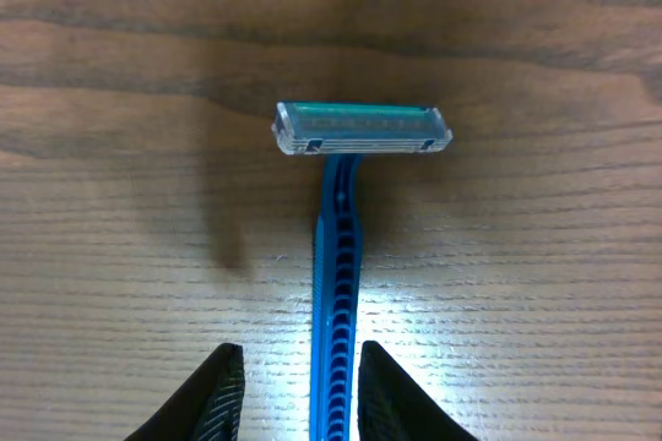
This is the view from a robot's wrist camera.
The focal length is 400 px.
fingertips to the blue razor along approach axis (millimetres): 14
wrist-cam TCP alignment to the blue razor (millimetres; use signs: + is right and up): [11, 52]
